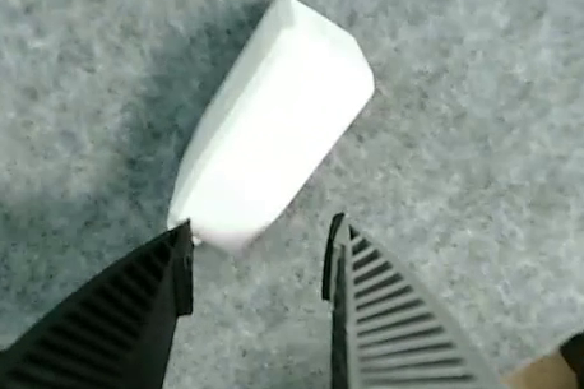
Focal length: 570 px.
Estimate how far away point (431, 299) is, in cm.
9.8
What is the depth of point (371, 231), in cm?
14.7
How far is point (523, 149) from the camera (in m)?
0.14
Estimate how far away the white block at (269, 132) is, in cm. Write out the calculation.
True span ≈ 5.6 cm
Opposite edges: (202, 242), (336, 26)
Span in the image = √((336 - 202)² + (242 - 26)²) = 254 px
Distance = focal length · true span / span in the image = 570 · 5.6 / 254 = 12.6 cm
